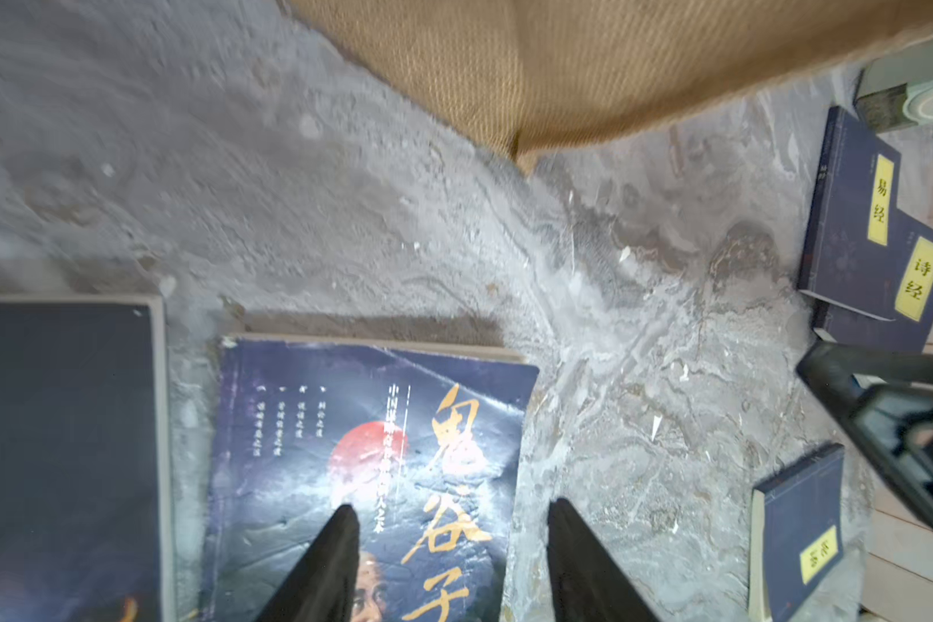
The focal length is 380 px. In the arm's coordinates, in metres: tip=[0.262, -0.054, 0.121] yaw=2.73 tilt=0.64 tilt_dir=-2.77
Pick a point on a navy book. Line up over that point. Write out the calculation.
Navy book: at (385, 428)
Going straight down, the gripper lands at: (361, 411)
Gap right in the picture ≈ 0.012 m
Gap up in the picture ≈ -0.009 m
Picture right, in the arm's axes = (cos(yaw), sin(yaw)) = (cos(2.73), sin(2.73)) = (-0.916, 0.400)
Picture up, in the arm's axes = (-sin(yaw), cos(yaw)) = (-0.400, -0.916)
Move = gap right × picture right + gap up × picture up = 0.012 × (-0.916, 0.400) + (-0.009) × (-0.400, -0.916) = (-0.007, 0.013) m
Goal = tip + move = (0.262, -0.054) + (-0.007, 0.013) = (0.255, -0.041) m
Distance to move = √((-0.007)² + 0.013²) = 0.015 m
Lined up to begin with (within 0.02 m)? 0.015 < 0.02, so yes
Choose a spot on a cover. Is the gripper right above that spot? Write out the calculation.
Cover: at (42, 492)
Going straight down, the gripper lands at: (361, 411)
Gap right in the picture ≈ -0.106 m
Gap up in the picture ≈ -0.011 m
Picture right, in the arm's axes = (cos(yaw), sin(yaw)) = (cos(2.73), sin(2.73)) = (-0.916, 0.400)
Picture up, in the arm's axes = (-sin(yaw), cos(yaw)) = (-0.400, -0.916)
Move = gap right × picture right + gap up × picture up = -0.106 × (-0.916, 0.400) + (-0.011) × (-0.400, -0.916) = (0.101, -0.032) m
Goal = tip + move = (0.262, -0.054) + (0.101, -0.032) = (0.363, -0.086) m
Distance to move = √(0.101² + (-0.032)²) = 0.106 m
Lined up (within 0.02 m)? 0.106 ≥ 0.02, so no
